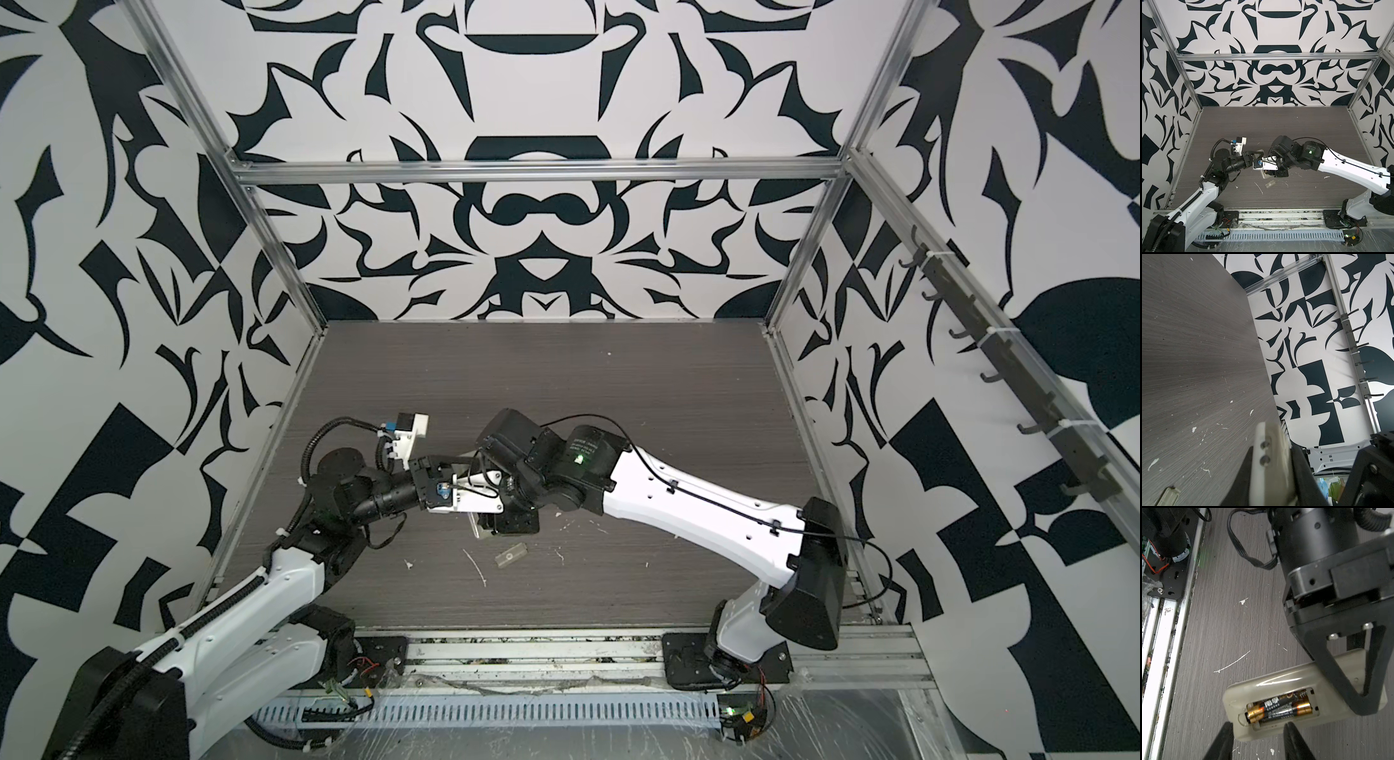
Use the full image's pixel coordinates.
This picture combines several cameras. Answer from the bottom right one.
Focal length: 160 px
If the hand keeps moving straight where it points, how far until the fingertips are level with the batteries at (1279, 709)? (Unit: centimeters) 3.0
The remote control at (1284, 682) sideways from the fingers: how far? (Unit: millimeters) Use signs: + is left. -21
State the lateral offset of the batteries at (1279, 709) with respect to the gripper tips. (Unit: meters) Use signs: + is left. -0.017
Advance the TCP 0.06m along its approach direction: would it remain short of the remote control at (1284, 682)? No.
